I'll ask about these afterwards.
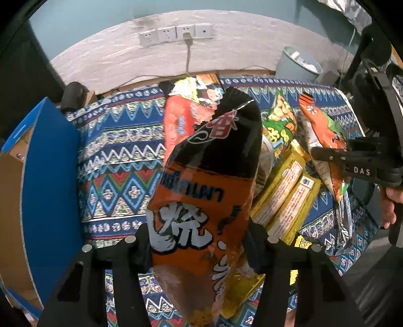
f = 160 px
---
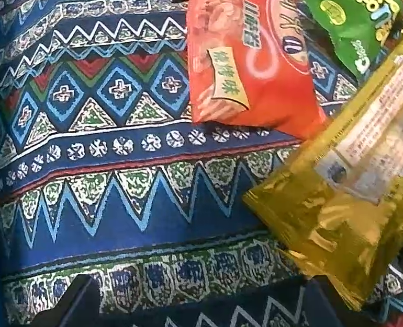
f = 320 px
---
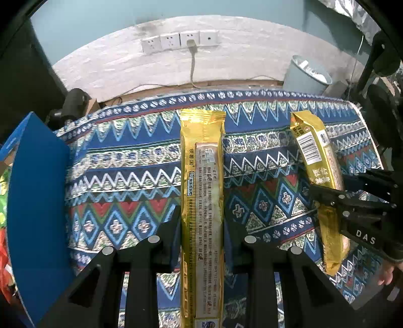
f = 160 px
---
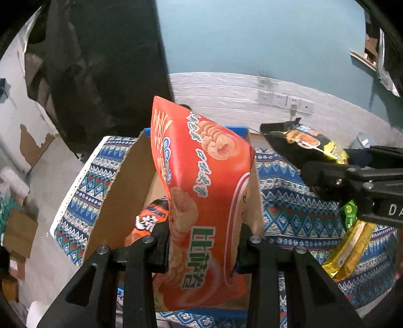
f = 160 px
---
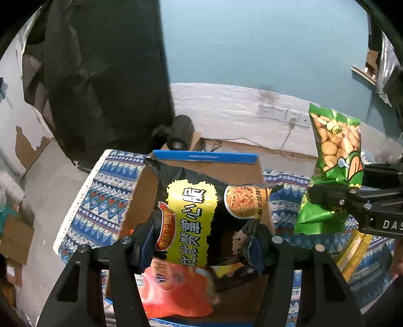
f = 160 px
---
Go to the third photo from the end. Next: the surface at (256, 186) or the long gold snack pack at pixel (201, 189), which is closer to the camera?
The long gold snack pack at pixel (201, 189).
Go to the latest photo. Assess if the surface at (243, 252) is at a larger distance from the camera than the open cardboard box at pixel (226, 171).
No.
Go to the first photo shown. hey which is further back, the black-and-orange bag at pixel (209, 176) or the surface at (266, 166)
The surface at (266, 166).
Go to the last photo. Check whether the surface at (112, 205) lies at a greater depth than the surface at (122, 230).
Yes.
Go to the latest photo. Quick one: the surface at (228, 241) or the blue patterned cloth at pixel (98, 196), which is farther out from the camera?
The blue patterned cloth at pixel (98, 196).
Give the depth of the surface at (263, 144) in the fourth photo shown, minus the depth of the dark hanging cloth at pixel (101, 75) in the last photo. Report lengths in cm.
57.2 cm.
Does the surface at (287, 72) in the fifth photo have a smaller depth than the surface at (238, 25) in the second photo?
No.
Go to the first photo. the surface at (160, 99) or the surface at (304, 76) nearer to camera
The surface at (160, 99).
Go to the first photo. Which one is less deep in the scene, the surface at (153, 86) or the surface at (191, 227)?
The surface at (191, 227).
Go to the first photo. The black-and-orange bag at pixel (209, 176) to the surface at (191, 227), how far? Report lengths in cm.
2.7 cm.
